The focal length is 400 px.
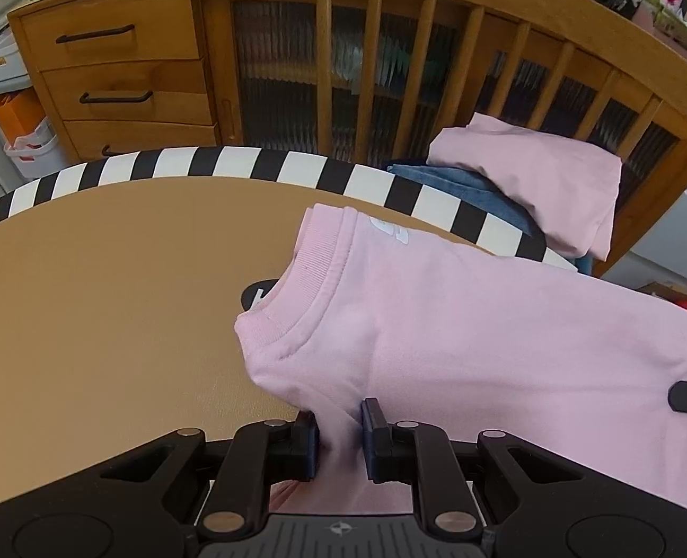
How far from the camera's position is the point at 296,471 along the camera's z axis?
9.6cm

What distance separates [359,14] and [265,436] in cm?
45.4

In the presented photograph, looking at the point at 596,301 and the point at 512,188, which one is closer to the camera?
the point at 596,301

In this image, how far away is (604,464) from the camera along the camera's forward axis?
0.483 ft

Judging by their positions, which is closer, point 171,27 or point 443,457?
point 443,457

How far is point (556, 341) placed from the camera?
174 millimetres

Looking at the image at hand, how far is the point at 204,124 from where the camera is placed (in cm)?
61.5

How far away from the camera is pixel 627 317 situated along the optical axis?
0.570 feet

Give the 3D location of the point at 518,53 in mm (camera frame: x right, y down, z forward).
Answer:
(203, -270, 384)

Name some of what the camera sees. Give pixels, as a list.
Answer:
- table [72,314]
- pink shirt [470,325]

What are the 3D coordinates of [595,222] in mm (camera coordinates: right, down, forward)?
(257, -62, 350)

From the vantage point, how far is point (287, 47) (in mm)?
512

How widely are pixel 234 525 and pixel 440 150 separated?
1.378 ft

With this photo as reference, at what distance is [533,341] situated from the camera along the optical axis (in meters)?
0.173

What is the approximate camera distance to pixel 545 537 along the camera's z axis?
0.159 ft

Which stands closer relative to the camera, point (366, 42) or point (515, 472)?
point (515, 472)

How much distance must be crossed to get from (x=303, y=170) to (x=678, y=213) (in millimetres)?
737

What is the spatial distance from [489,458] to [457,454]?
0.039 ft
